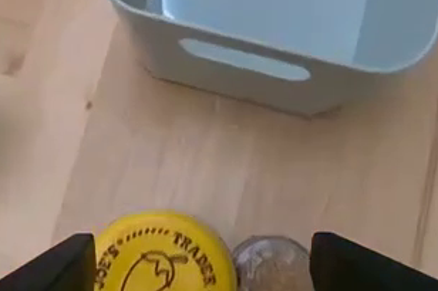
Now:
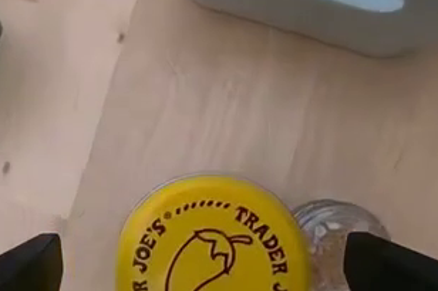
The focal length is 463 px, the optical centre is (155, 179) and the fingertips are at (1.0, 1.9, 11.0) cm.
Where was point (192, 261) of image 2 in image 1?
[140, 278]
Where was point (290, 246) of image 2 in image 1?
[217, 262]
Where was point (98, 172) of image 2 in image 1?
[71, 219]
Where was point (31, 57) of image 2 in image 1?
[11, 123]
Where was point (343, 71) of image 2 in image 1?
[278, 127]
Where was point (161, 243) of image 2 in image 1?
[115, 264]
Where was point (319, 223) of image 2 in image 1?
[256, 253]
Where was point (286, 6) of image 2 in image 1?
[223, 76]
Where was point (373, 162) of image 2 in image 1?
[308, 203]
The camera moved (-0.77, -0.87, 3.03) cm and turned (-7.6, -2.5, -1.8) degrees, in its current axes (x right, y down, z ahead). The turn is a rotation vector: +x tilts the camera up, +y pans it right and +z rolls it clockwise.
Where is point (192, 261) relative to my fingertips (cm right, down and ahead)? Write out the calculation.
In image 1: (140, 278)
Lens distortion: small
With the camera's turn undone = (140, 278) rotated by (7.6, 2.5, 1.8) degrees = (158, 215)
Shift in y = 215 - 261 = -46 px
Pixels from centre = 215 - 179 = 36 px
Depth = (focal length * move down - pixels from centre * move ahead) / shift = (463 * (-0.87) - 36 * 3.03) / (-46) = (-402.81 - 109.08) / (-46) = -511.89 / (-46) = 11.1 cm
Right of the camera = (x - centre x) * depth / focal length = (192 - 155) * 11.1 / 463 = 0.9 cm
Down from the camera = (y - centre y) * depth / focal length = (261 - 179) * 11.1 / 463 = 2.0 cm
Offset = (right, down, depth) - fingertips = (0.9, 2.0, 11.1) - (1.0, 1.9, 11.0) = (-0.1, 0.1, 0.1) cm
Between the fingers? yes
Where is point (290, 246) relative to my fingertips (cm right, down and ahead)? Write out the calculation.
In image 1: (217, 262)
Lens distortion: small
With the camera's turn undone = (217, 262) rotated by (7.6, 2.5, 1.8) degrees = (235, 202)
Shift in x = 235 - 290 = -55 px
Pixels from centre = 235 - 155 = 80 px
Depth = (focal length * move right - pixels from centre * move ahead) / shift = (463 * (-0.77) - 80 * 3.03) / (-55) = (-356.51 - 242.4) / (-55) = -598.91 / (-55) = 10.9 cm
Right of the camera = (x - centre x) * depth / focal length = (290 - 155) * 10.9 / 463 = 3.2 cm
Down from the camera = (y - centre y) * depth / focal length = (246 - 179) * 10.9 / 463 = 1.6 cm
Offset = (right, down, depth) - fingertips = (3.2, 1.6, 10.9) - (1.0, 1.9, 11.0) = (2.2, -0.3, -0.1) cm
Between the fingers? maybe
